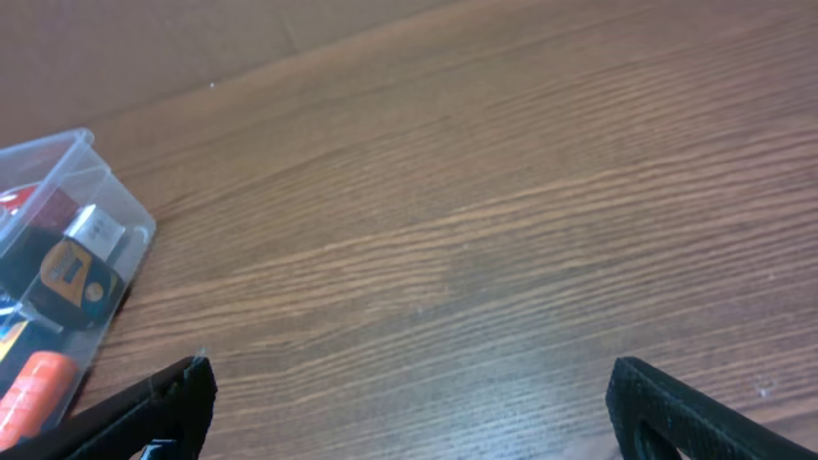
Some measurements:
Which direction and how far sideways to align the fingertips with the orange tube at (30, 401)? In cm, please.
Just about 23.4 cm to the left.
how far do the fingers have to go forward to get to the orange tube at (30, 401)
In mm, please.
Approximately 115 mm.
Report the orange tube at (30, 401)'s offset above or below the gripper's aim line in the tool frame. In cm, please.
Move 13.4 cm down.
